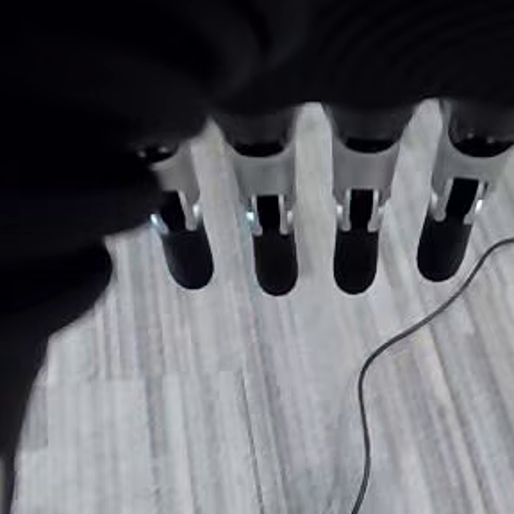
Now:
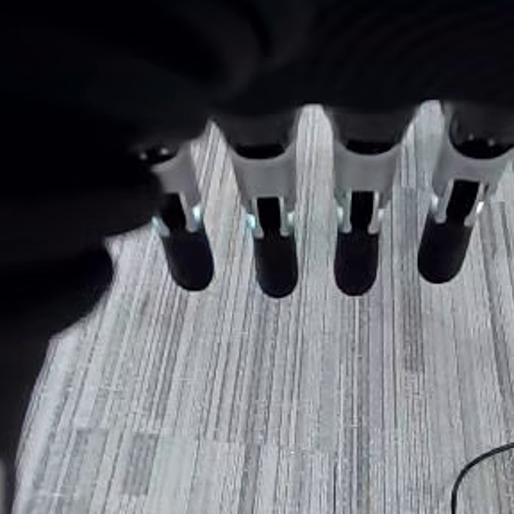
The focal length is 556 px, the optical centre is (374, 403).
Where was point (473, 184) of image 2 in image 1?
on the gripper
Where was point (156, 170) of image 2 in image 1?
on the gripper
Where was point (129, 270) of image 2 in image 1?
hidden
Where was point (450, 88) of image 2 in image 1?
on the gripper
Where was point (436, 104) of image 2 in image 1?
on the gripper
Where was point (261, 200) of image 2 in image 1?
on the gripper
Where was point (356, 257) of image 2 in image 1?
on the gripper
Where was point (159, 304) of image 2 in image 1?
hidden
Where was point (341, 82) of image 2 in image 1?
on the gripper
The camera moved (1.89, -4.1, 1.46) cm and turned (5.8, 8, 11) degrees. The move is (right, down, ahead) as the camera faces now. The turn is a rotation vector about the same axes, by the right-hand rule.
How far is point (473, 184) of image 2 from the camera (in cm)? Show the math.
Match in image 1: it moves with the camera, so can't triangulate
Estimated depth ≈ 15.4 cm
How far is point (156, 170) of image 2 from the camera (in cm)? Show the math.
Match in image 1: it moves with the camera, so can't triangulate
Estimated depth ≈ 91.0 cm
